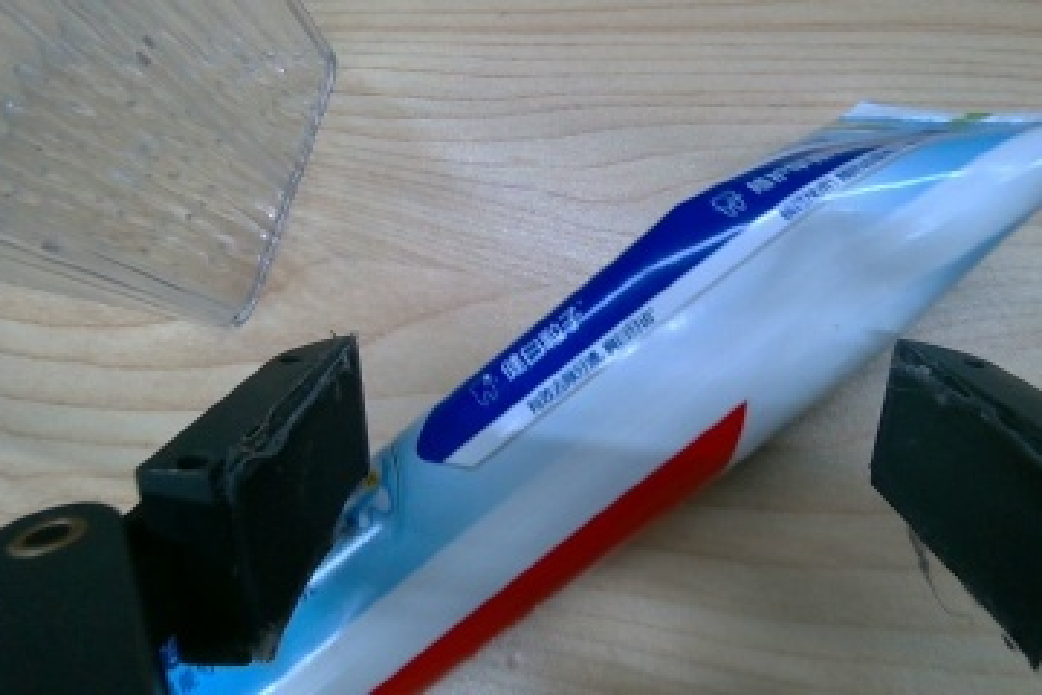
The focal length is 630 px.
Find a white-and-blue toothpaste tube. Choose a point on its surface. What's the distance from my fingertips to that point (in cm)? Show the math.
Where the fingertips would meet: pixel (618, 383), depth ~ 11.2 cm
White-and-blue toothpaste tube: pixel (788, 267), depth ~ 9.8 cm
Ahead = object depth - fingertip depth = 9.8 - 11.2 = -1.4 cm
Right of the fingertips ~ 2.5 cm
Down from the fingertips ~ -1.9 cm
Straight-line distance = sqrt(ahead**2 + right**2 + down**2) = sqrt((-1.4)**2 + 2.5**2 + (-1.9)**2) = 3.4 cm
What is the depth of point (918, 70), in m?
0.141
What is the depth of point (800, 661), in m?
0.118
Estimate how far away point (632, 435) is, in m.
0.099
